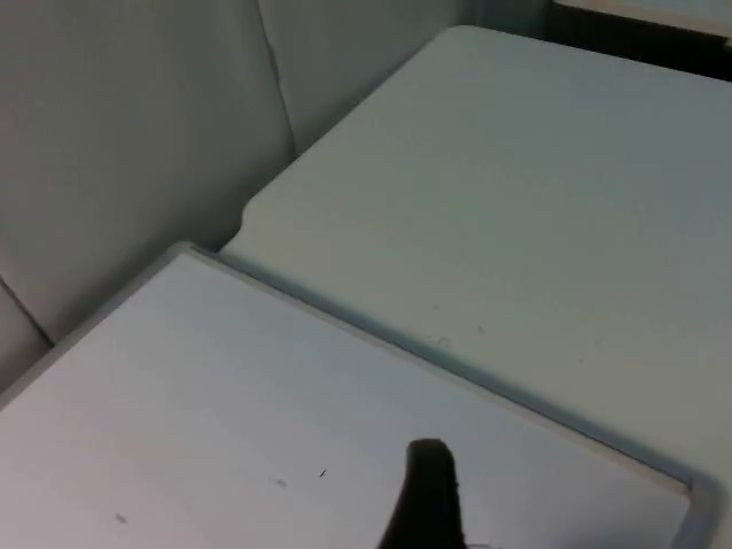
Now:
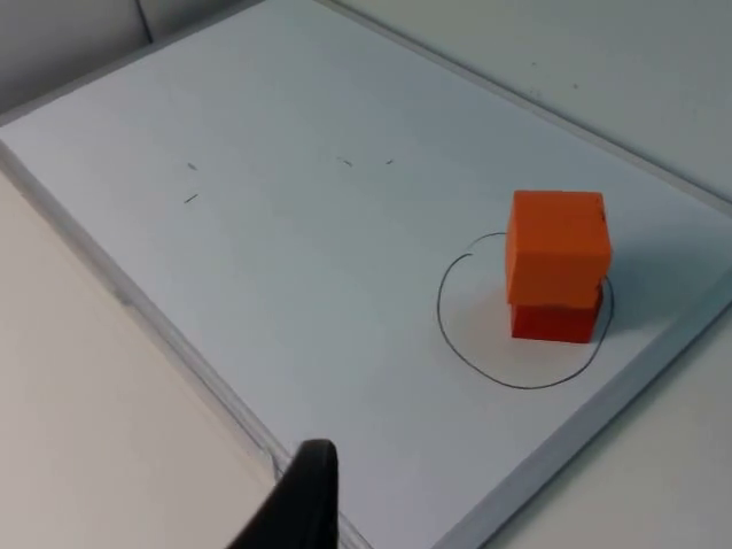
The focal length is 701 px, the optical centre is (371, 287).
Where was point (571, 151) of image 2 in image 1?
[489, 422]
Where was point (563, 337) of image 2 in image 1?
out of view
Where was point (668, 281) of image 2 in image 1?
out of view
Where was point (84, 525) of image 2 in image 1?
out of view
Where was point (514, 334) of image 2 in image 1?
out of view
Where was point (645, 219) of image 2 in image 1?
[575, 502]
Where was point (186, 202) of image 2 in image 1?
out of view
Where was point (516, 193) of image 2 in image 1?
out of view
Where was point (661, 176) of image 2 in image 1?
[578, 440]
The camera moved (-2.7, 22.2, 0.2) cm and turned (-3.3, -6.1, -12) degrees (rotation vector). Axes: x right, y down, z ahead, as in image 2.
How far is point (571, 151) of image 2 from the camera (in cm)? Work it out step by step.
Same point in image 1: (489, 422)
Lens distortion: small
With the camera's turn undone = (489, 422) rotated by (3.3, 6.1, 12) degrees = (538, 413)
Disparity in y = 413 - 151 = 262 px
Pixels from centre = 413 - 287 = 126 px
Depth = (focal length * move down - pixels from centre * move ahead) / disparity = (701 * 22.2 - 126 * 0.2) / 262 = (15562.2 - 25.2) / 262 = 15537 / 262 = 59.3 cm
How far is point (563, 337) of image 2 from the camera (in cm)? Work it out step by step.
Same point in image 1: out of view, so can't triangulate
Estimated depth ~ 46.4 cm
